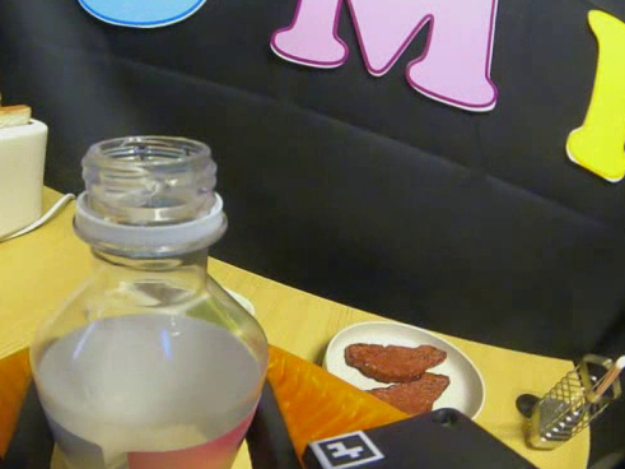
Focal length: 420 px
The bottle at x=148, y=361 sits 3.4 in from the camera.
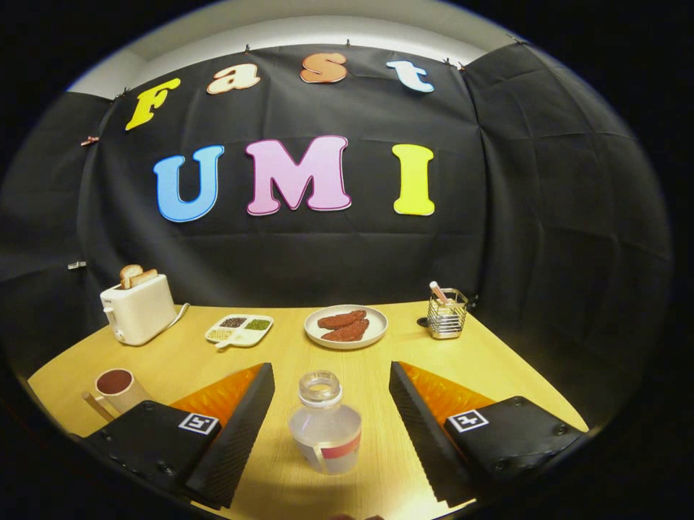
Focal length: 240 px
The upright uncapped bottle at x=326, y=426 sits 5.5 in from the camera.
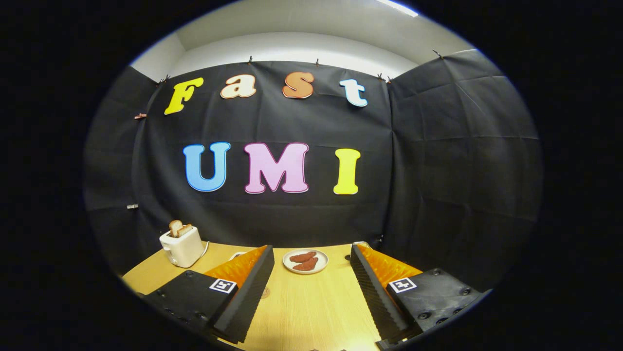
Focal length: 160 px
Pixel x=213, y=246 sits 27.2 in from the camera.
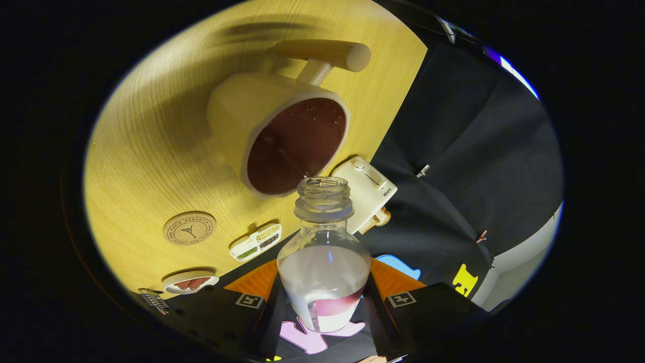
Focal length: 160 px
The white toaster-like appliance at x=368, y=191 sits 15.2 in from the camera.
